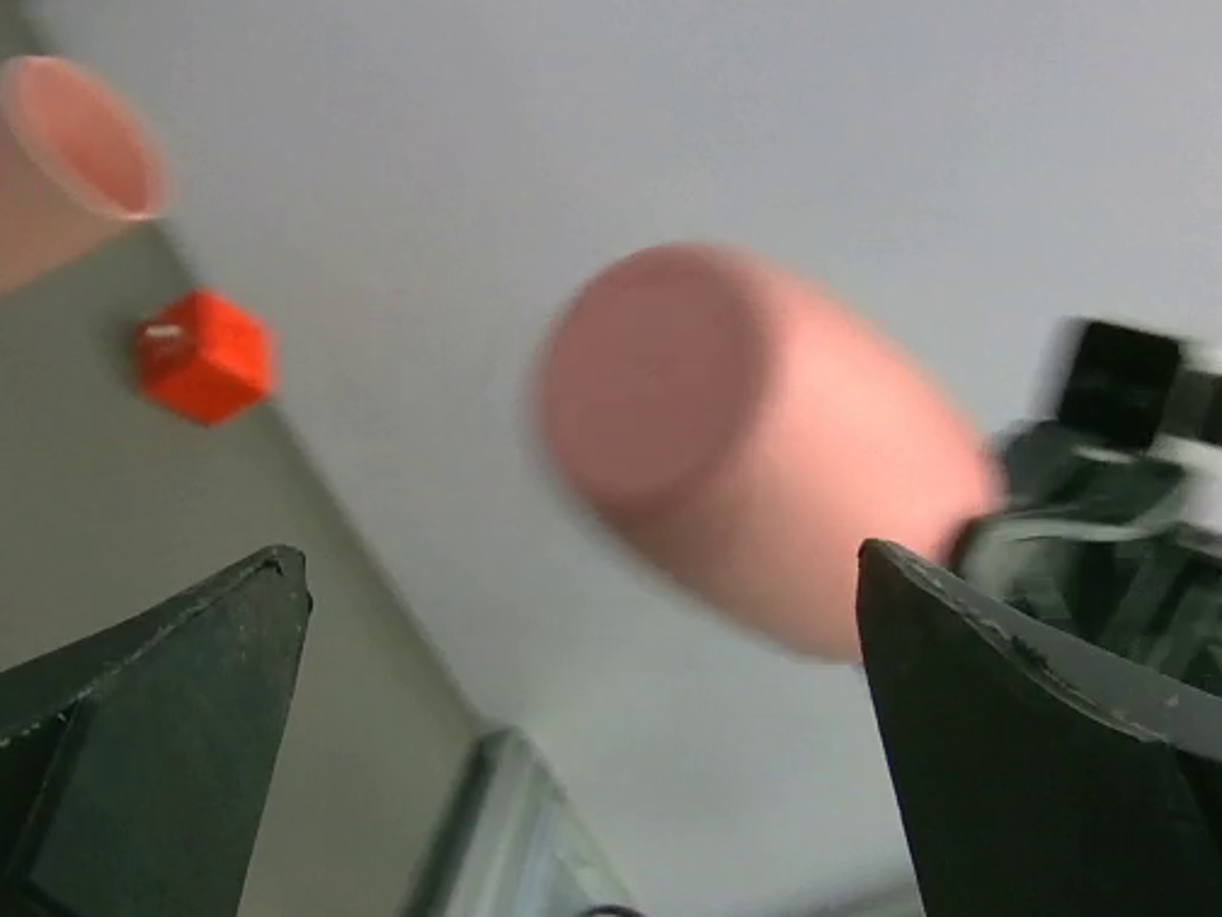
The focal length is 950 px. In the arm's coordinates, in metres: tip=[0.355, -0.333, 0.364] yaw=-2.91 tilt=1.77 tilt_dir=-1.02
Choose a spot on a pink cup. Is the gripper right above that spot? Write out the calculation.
Pink cup: pixel (764, 442)
Spot straight below the gripper: left of the image
Error right in the image ≈ 0.014 m
Error up in the image ≈ 0.029 m
Image right, in the arm's axes = (cos(yaw), sin(yaw)) = (cos(-2.91), sin(-2.91)) = (-0.973, -0.230)
Image up, in the arm's axes = (-sin(yaw), cos(yaw)) = (0.230, -0.973)
Move = error right × image right + error up × image up = 0.014 × (-0.973, -0.230) + 0.029 × (0.230, -0.973) = (-0.007, -0.031) m
Target = tip + move = (0.355, -0.333) + (-0.007, -0.031) = (0.348, -0.364) m
Length of the move = √((-0.007)² + (-0.031)²) = 0.032 m
Lined up (within 0.02 m)? 0.032 ≥ 0.02, so no
